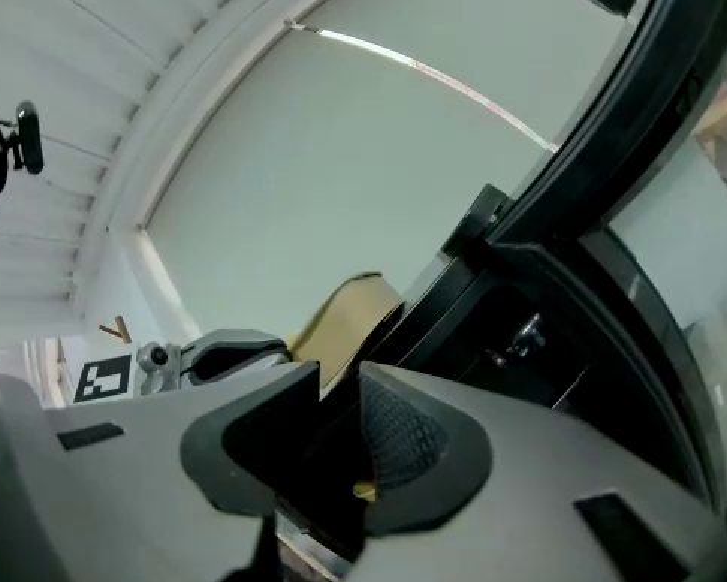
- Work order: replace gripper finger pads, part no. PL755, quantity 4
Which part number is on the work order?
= PL755
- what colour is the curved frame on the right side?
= Black
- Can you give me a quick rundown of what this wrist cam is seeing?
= Two grey gripper fingers with dark pads fill the bottom of the view, in front of a black structure with a curved edge on the right. A tan, sheet-like item and a second grey device with a black-and-white square marker sit behind them. A large pale panel and a white ribbed ceiling or wall make up the background.
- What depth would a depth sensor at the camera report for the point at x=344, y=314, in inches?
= 7.9
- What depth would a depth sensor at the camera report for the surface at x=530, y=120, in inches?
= 27.4
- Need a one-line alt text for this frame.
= Wide-angle view past a robot gripper's fingers toward a dark structure and a pale panel.
